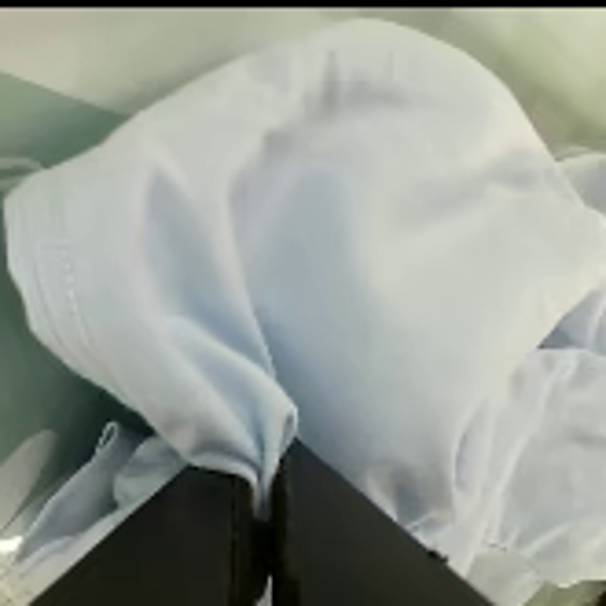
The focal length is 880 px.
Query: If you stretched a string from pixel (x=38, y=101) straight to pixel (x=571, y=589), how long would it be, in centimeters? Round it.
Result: About 62 centimeters, straight-line.
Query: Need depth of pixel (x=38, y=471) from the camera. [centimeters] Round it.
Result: Approximately 21 centimeters.
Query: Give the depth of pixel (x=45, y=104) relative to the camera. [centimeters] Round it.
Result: Maybe 18 centimeters.
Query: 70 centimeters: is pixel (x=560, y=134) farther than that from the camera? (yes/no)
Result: No
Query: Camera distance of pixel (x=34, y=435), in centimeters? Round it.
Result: Depth: 21 centimeters.
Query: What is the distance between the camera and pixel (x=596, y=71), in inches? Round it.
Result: Roughly 14 inches from the viewpoint.
